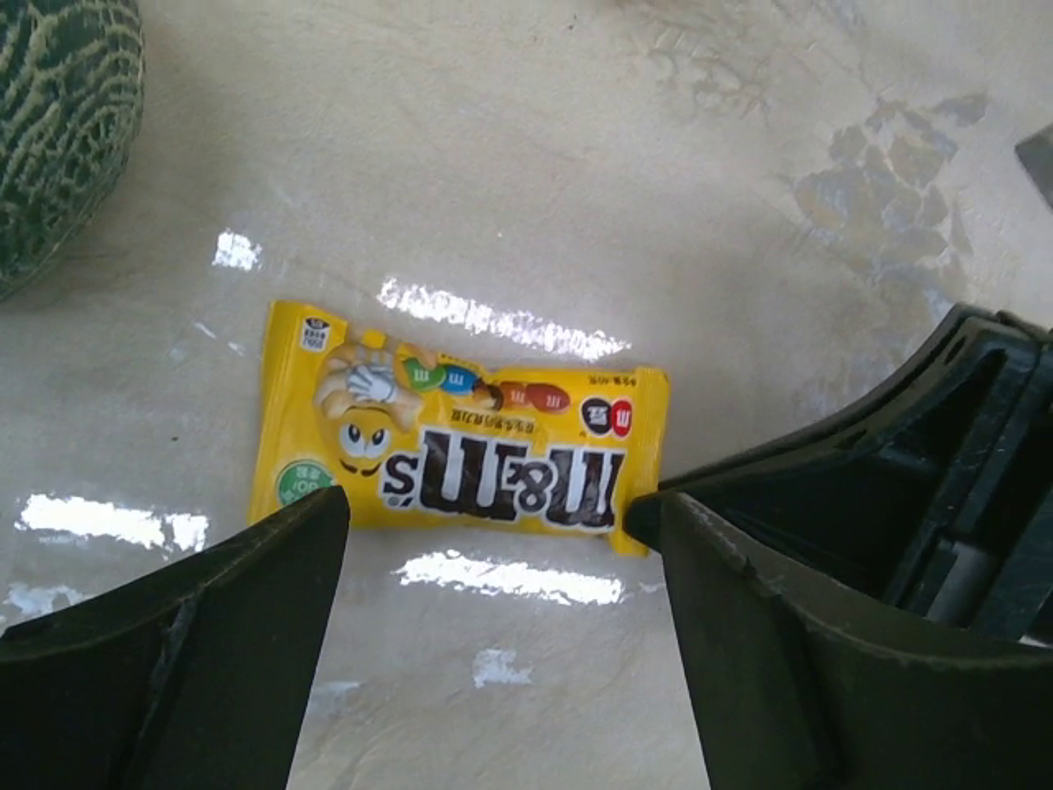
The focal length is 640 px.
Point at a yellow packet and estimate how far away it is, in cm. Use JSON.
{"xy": [433, 440], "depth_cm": 18.7}
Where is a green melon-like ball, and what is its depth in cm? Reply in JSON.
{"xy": [71, 53], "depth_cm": 10.5}
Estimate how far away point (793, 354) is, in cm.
25.3
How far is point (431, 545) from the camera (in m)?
0.21
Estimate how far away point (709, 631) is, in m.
0.11
